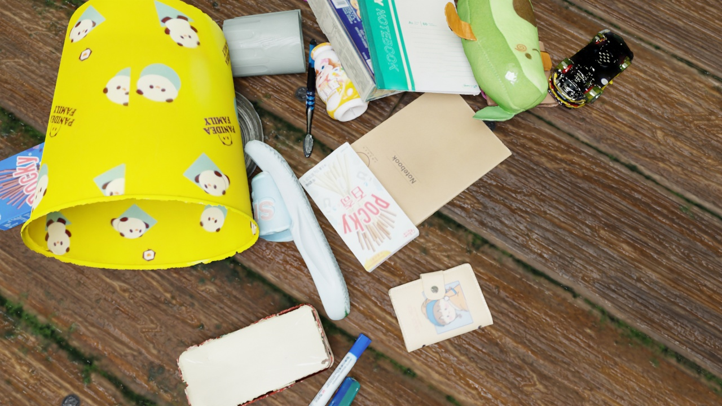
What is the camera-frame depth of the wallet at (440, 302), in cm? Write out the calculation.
Edge pixels: (397, 319), (481, 290)
Real size across the line of sight ≈ 11.4 cm
Size in pixels = √((481 − 397)² + (319 − 290)²) = 89 px
Focal length ≈ 520 px
Distance = focal length × real size ÷ size in pixels = 520 × 11.4 ÷ 89 = 66.6 cm
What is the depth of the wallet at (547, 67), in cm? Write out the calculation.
Edge pixels: (482, 96), (552, 97)
Real size across the line of sight ≈ 10.0 cm
Size in pixels = √((552 − 482)² + (97 − 96)²) = 70 px
Distance = focal length × real size ÷ size in pixels = 520 × 10.0 ÷ 70 = 74.3 cm
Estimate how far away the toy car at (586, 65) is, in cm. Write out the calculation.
Edge pixels: (555, 99), (625, 42)
Real size across the line of sight ≈ 12.9 cm
Size in pixels = √((625 − 555)² + (99 − 42)²) = 90 px
Distance = focal length × real size ÷ size in pixels = 520 × 12.9 ÷ 90 = 74.5 cm
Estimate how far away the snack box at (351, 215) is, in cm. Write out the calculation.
Edge pixels: (322, 159), (394, 253)
Real size across the line of sight ≈ 15.6 cm
Size in pixels = √((394 − 322)² + (253 − 159)²) = 118 px
Distance = focal length × real size ÷ size in pixels = 520 × 15.6 ÷ 118 = 68.7 cm
